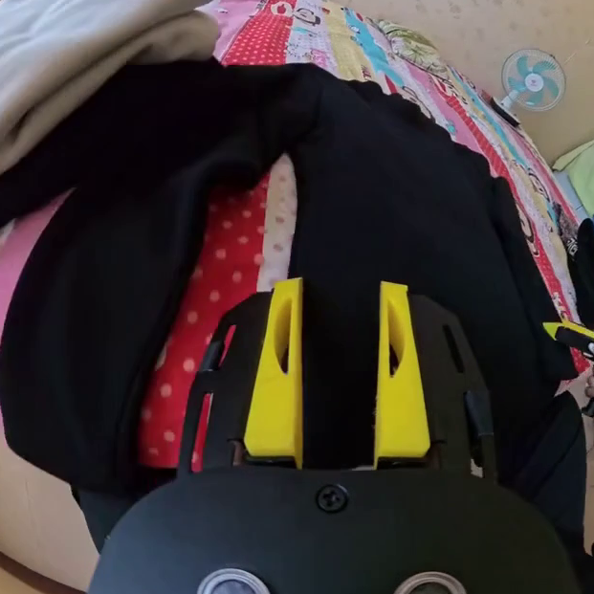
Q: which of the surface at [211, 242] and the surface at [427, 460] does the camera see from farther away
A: surface at [211, 242]
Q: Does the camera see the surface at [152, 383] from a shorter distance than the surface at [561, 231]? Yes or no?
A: Yes
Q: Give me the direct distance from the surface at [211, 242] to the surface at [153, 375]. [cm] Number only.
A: 11.1
